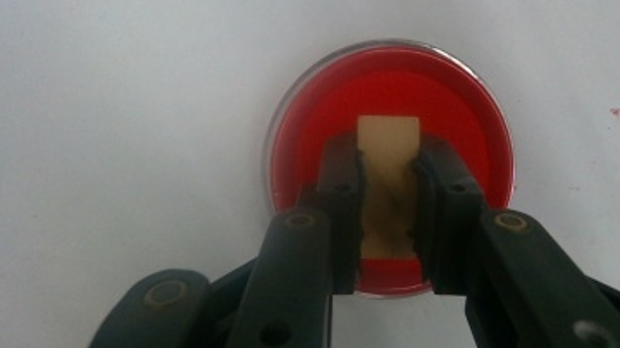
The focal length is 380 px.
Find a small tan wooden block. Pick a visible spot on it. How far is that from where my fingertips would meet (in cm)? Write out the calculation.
Where the fingertips would meet: at (382, 174), depth ≈ 11.2 cm
Small tan wooden block: at (386, 131), depth ≈ 9.3 cm
Ahead = object depth − fingertip depth = 9.3 − 11.2 = -1.9 cm
Right of the fingertips ≈ 0.0 cm
Down from the fingertips ≈ -1.2 cm
Total distance = √(ahead² + right² + down²) = √((-1.9)² + 0.0² + (-1.2)²) = 2.2 cm
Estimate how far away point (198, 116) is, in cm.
11.9
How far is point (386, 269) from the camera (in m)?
0.108
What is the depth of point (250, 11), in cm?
11.9
